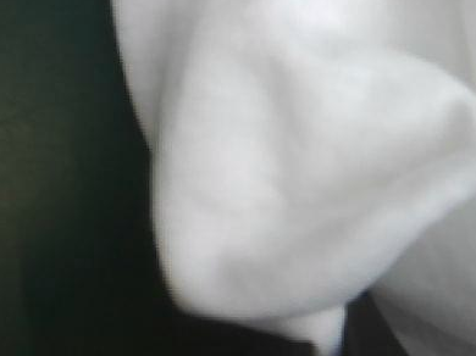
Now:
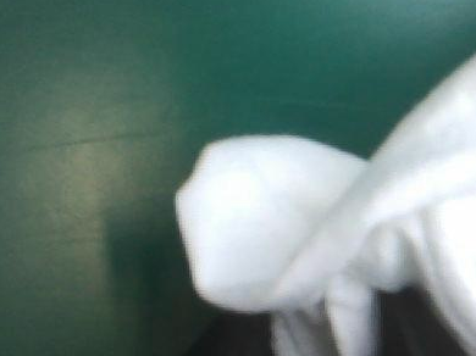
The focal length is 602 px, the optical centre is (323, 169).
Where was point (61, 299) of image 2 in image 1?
out of view
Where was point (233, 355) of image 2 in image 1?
on the gripper
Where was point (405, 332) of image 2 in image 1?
on the gripper
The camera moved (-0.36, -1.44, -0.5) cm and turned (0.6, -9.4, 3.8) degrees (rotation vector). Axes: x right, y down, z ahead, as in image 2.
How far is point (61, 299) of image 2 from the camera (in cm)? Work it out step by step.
Same point in image 1: out of view, so can't triangulate
Depth by eye ~ 12.0 cm
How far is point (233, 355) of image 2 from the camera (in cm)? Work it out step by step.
Same point in image 1: it moves with the camera, so can't triangulate
Depth by eye ~ 8.9 cm
